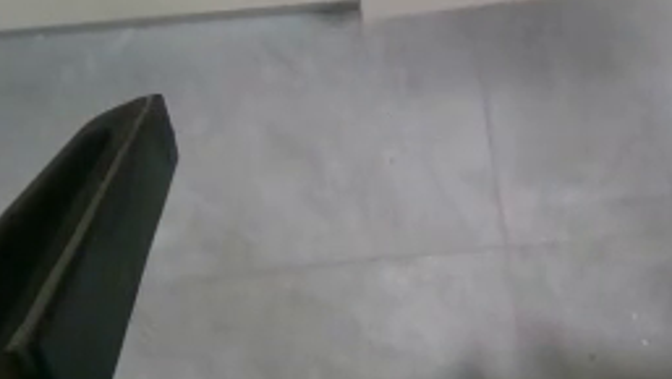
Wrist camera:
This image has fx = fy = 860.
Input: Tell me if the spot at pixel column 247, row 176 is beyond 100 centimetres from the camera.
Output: No.
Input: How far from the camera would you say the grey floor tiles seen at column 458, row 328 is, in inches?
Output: 31.0
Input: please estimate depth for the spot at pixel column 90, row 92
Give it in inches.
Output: 33.8
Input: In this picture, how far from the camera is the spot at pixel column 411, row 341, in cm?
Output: 78.7
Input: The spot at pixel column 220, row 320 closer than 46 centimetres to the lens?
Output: No.
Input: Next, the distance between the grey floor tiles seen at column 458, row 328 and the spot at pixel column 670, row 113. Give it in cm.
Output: 30.8
